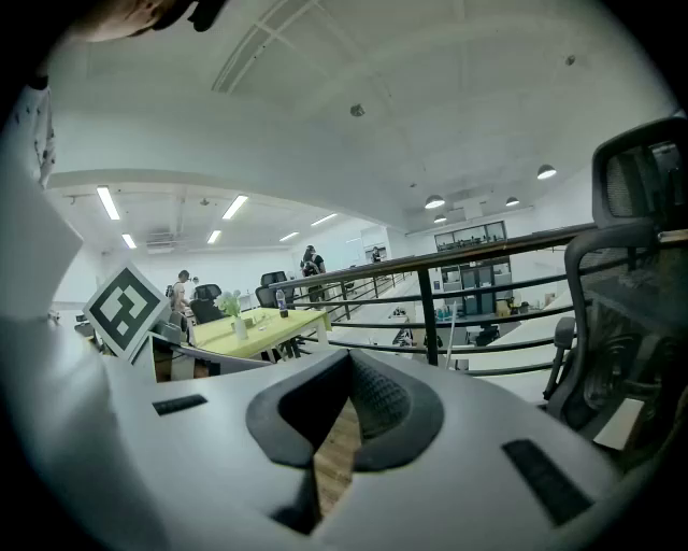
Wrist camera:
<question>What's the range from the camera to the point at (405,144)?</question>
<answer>The point at (405,144) sits about 2.95 metres away.</answer>
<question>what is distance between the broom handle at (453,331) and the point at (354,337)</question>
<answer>Close to 1.93 metres.</answer>
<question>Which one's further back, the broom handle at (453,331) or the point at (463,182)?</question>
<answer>The point at (463,182) is more distant.</answer>
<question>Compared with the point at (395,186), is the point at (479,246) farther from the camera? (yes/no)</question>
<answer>no</answer>
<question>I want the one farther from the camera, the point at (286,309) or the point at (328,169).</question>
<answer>The point at (328,169) sits farther back.</answer>
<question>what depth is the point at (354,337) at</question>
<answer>The camera is 2.53 metres from the point at (354,337).</answer>
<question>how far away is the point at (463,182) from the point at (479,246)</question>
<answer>5.15 metres</answer>
